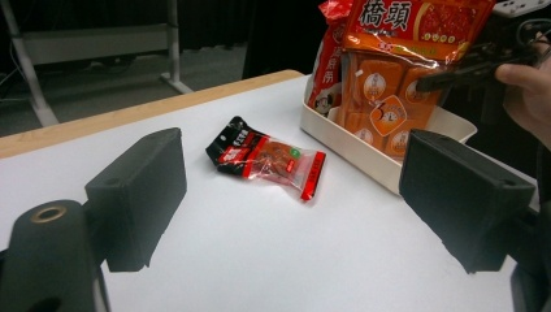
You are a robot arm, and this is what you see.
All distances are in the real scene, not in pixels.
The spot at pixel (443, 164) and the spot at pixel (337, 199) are 30 centimetres apart.
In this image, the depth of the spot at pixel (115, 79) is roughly 184 centimetres.
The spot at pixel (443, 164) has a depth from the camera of 8 centimetres.
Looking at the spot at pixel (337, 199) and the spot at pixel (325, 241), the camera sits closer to the spot at pixel (325, 241).
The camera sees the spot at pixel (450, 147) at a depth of 8 centimetres.
